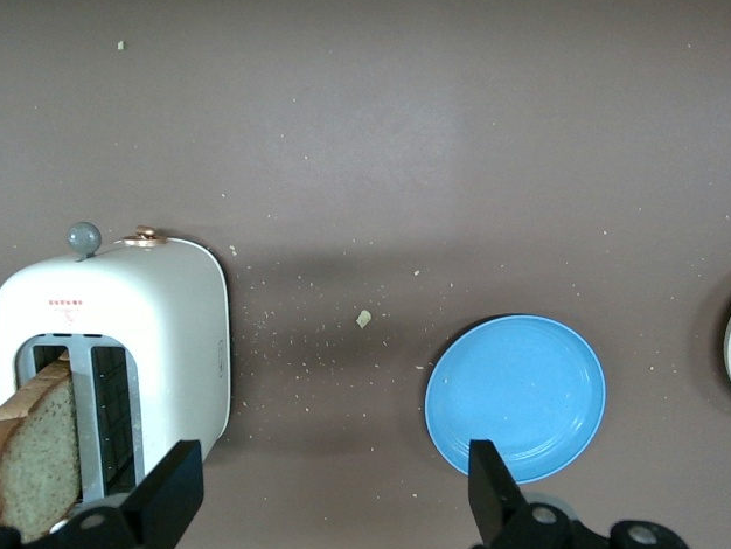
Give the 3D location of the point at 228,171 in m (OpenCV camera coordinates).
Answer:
(-0.139, -0.105, 0.460)

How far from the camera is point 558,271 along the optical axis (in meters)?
0.486

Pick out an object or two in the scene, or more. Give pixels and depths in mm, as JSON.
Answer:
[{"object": "toaster", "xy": [112, 342], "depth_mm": 326}]

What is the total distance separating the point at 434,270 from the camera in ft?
1.583

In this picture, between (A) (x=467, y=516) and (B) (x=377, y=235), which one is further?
(A) (x=467, y=516)

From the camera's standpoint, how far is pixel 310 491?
0.526 meters

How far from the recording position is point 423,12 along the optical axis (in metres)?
0.438

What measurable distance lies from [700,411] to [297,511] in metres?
0.485

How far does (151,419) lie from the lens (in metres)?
0.332

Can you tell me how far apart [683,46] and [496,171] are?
0.716ft

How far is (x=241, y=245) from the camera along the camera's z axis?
1.553ft

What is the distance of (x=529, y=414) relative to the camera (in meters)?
0.509

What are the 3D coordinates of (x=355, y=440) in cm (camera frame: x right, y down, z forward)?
(-1.1, 19.1, 51.6)

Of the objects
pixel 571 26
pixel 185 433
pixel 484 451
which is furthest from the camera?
pixel 571 26

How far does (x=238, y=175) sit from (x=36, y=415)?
26.9 cm

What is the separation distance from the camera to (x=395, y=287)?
0.485m

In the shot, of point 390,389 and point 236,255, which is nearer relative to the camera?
point 236,255

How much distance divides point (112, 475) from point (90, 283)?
0.161m
